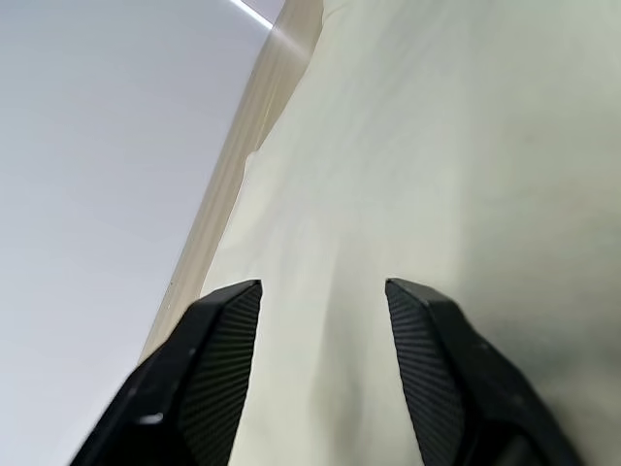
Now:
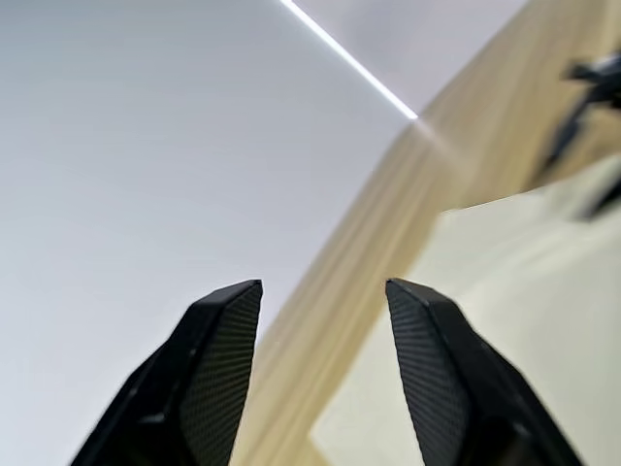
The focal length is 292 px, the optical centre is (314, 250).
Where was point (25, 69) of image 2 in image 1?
out of view
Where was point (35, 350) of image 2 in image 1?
out of view
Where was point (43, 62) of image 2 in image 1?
out of view
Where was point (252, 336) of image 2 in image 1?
on the gripper
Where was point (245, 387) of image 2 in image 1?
on the gripper
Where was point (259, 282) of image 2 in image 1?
on the gripper
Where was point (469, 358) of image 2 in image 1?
on the gripper
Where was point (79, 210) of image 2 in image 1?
out of view
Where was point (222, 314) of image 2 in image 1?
on the gripper
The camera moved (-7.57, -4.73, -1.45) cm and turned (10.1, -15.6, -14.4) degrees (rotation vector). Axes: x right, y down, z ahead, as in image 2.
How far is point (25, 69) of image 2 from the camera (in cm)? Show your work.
In image 1: out of view, so can't triangulate
Depth ~ 57.6 cm
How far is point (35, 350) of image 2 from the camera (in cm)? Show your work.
In image 1: out of view, so can't triangulate
Depth ~ 49.8 cm
